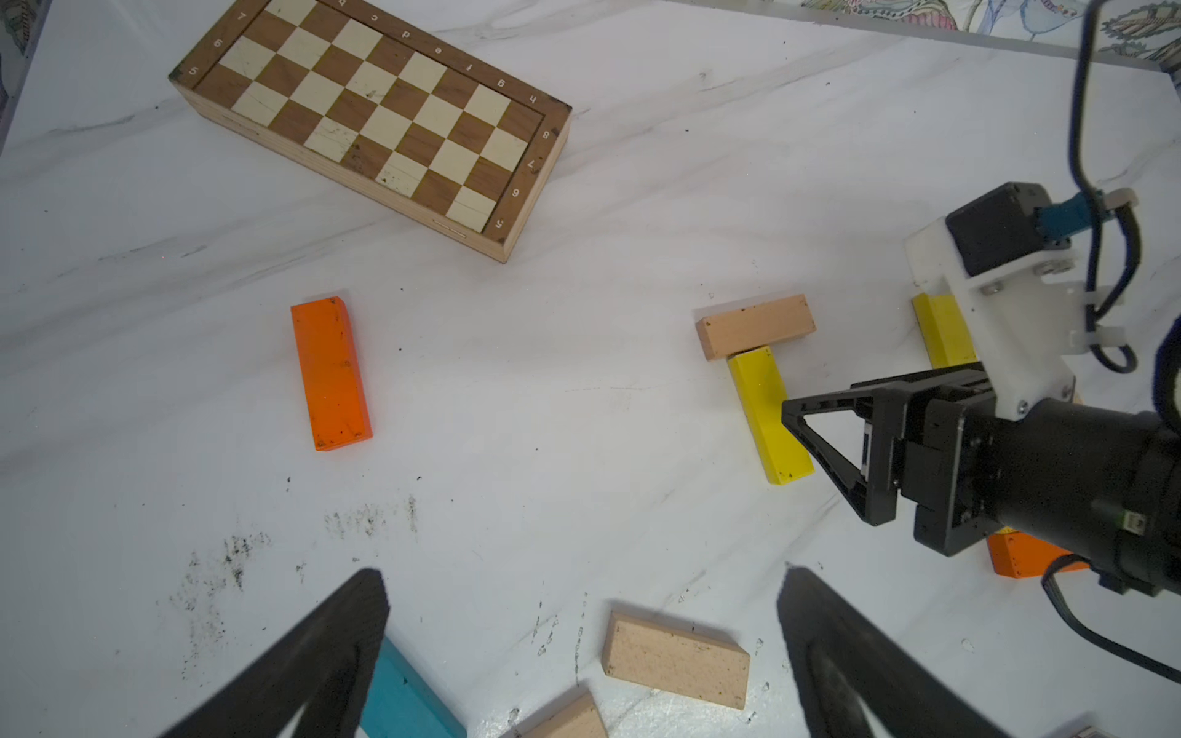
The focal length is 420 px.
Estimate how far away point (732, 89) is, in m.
0.379
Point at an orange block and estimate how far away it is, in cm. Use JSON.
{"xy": [329, 374], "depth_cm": 25.9}
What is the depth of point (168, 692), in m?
0.223
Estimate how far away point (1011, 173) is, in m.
0.409
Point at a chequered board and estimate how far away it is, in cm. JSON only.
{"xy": [378, 121], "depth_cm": 28.5}
